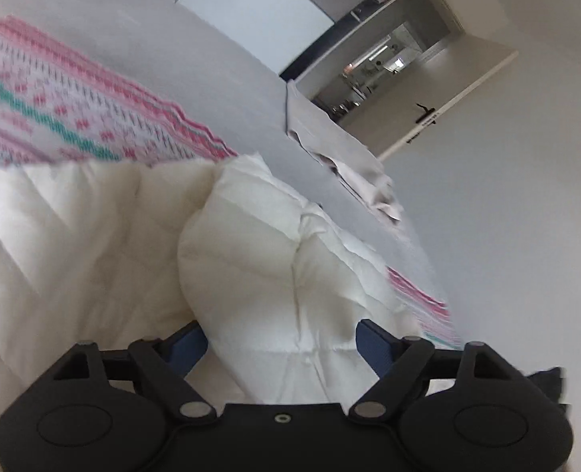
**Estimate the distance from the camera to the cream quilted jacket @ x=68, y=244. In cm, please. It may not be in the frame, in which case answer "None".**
13.2 cm

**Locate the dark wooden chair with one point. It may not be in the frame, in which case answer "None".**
None

